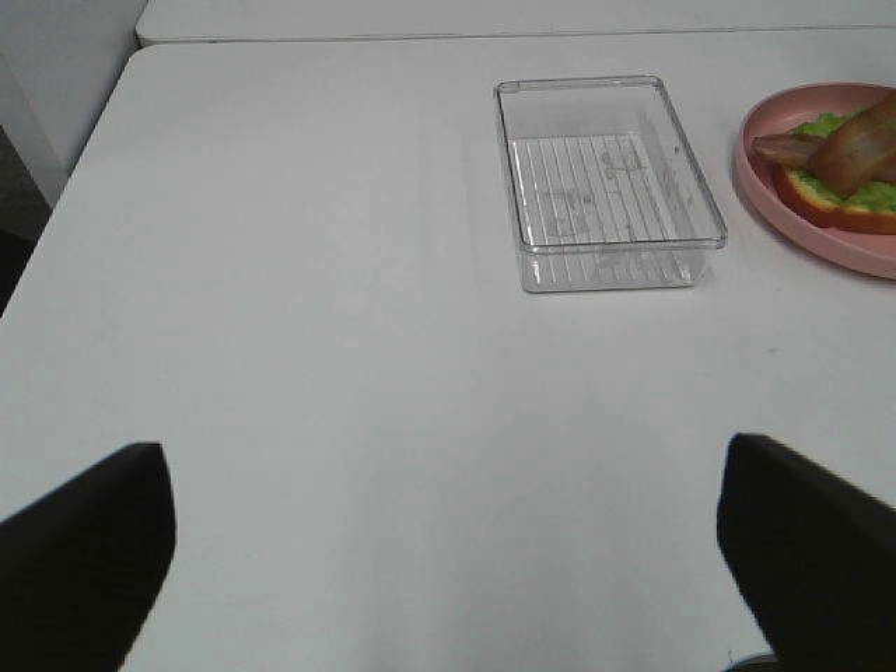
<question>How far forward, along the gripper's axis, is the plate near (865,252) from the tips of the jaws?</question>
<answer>Close to 33.6cm.</answer>
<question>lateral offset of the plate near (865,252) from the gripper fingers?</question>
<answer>About 28.2cm right.</answer>
